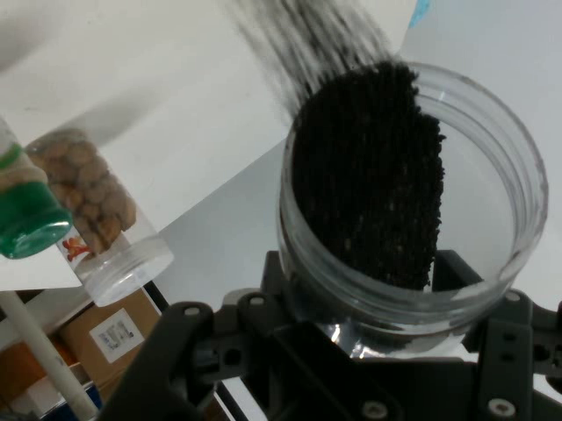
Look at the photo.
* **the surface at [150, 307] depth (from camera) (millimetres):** 1276
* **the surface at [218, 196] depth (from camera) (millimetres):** 1153
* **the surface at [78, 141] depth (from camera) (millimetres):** 401
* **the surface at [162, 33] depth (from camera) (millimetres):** 369
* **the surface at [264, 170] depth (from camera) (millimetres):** 1137
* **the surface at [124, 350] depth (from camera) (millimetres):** 1274
